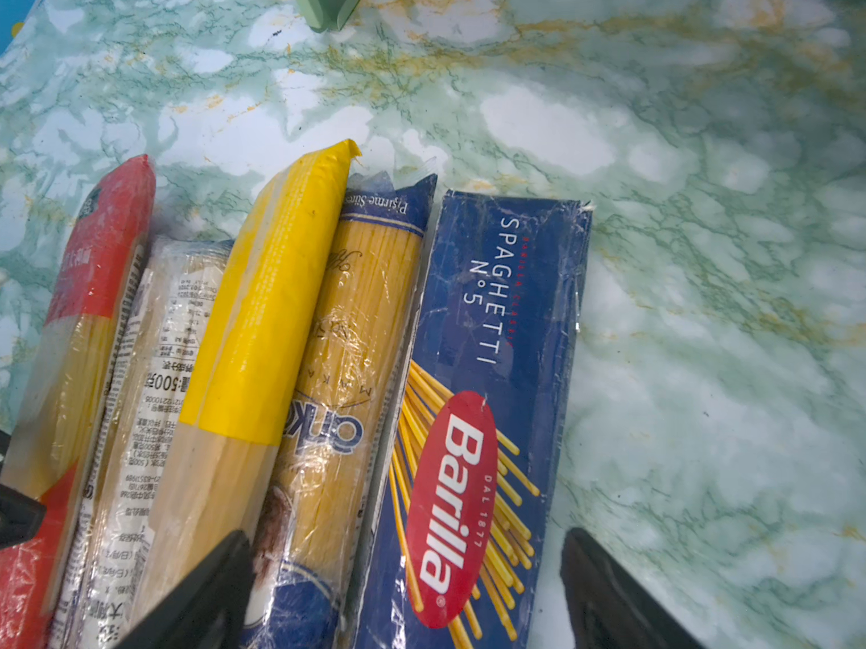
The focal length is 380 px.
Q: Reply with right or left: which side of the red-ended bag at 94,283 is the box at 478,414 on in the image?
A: right
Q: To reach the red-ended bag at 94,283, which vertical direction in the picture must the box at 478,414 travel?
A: up
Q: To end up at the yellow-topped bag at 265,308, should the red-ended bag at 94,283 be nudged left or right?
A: right
